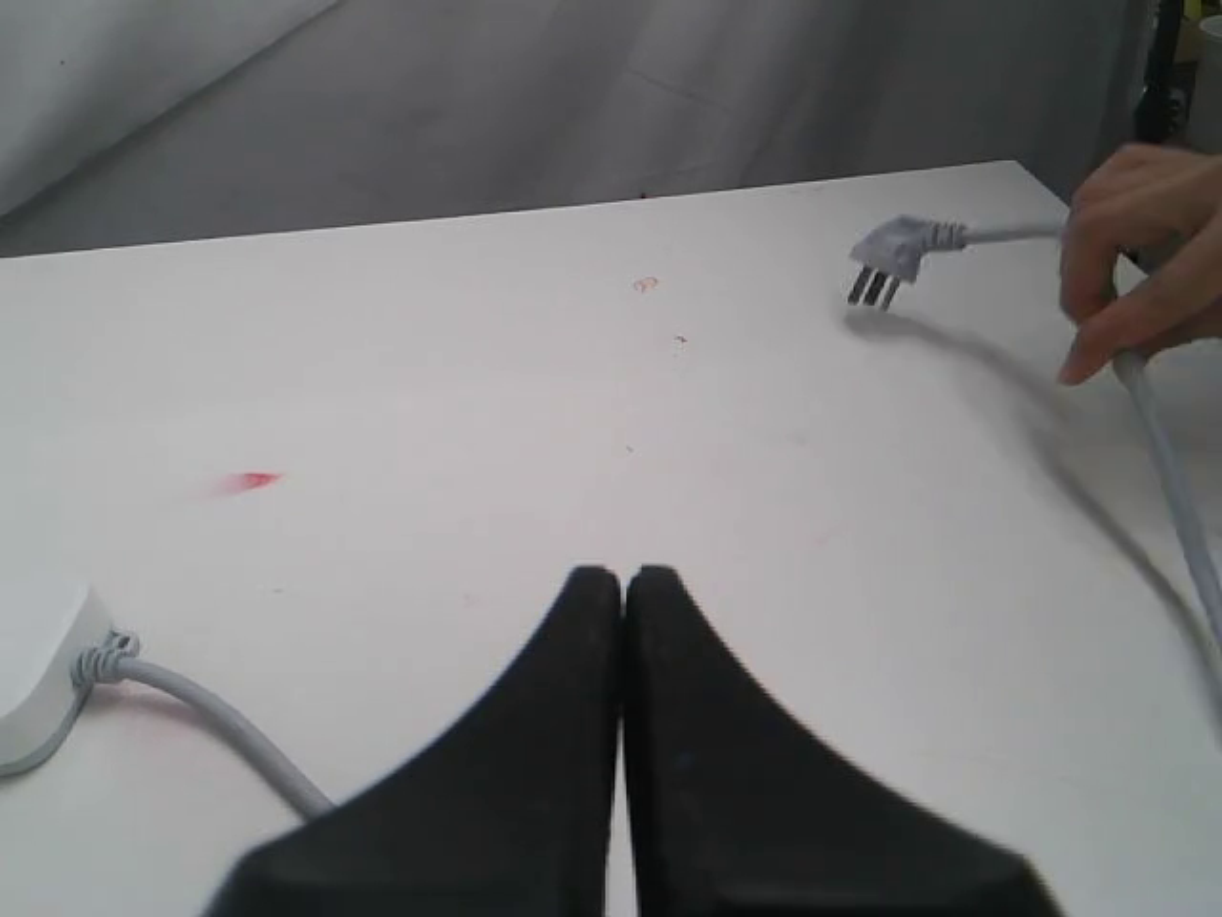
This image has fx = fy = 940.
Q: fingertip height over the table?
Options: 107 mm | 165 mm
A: 165 mm
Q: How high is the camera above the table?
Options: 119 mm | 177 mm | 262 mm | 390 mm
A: 262 mm
